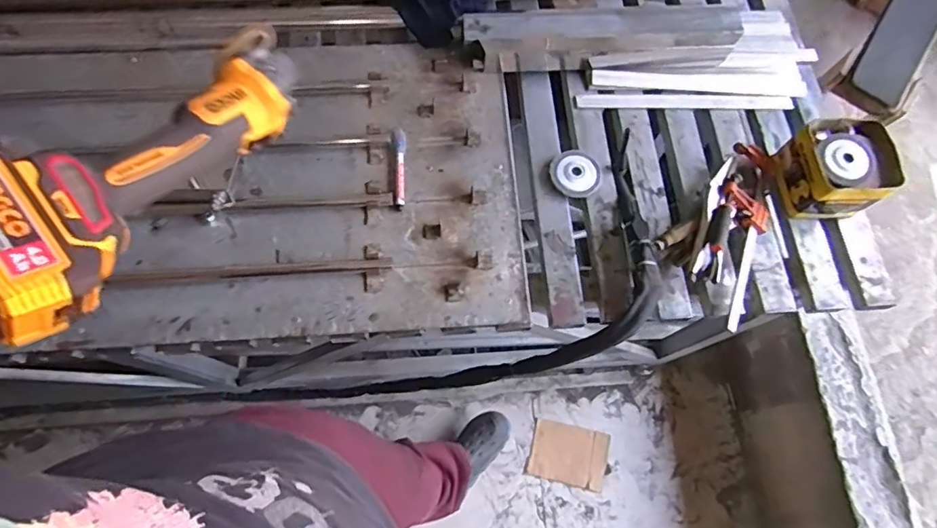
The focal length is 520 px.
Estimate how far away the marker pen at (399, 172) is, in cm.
77.1
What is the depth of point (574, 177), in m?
0.788
